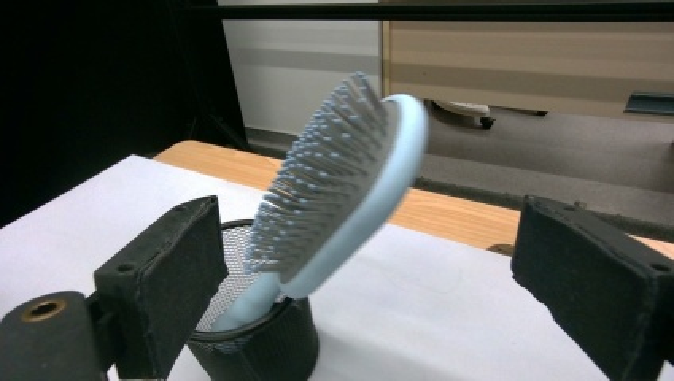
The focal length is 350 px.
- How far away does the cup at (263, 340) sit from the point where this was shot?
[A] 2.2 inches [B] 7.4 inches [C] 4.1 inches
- [B]
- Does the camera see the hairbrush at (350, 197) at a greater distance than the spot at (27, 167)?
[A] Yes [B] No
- [B]
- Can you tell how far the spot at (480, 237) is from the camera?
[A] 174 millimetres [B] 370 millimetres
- [B]
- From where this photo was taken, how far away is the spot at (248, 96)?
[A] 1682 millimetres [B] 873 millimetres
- [A]
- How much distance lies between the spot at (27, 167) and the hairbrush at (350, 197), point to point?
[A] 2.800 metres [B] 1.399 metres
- [B]
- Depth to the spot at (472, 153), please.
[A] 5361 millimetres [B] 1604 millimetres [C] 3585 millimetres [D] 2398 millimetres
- [B]
